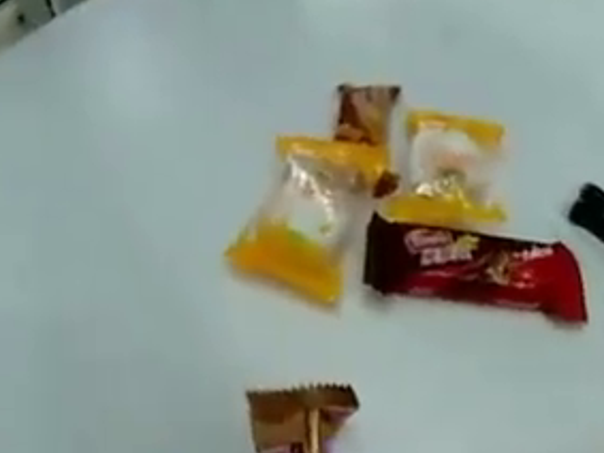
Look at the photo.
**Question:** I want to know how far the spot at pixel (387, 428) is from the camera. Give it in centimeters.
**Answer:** 14.7

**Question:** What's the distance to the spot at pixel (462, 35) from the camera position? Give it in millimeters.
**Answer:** 289

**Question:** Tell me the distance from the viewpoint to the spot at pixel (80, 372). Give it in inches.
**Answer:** 6.9

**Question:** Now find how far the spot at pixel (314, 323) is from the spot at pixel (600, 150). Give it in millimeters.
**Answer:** 186

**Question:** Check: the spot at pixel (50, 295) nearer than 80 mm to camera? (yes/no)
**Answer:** no

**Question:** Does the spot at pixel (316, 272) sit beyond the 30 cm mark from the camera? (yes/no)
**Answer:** no

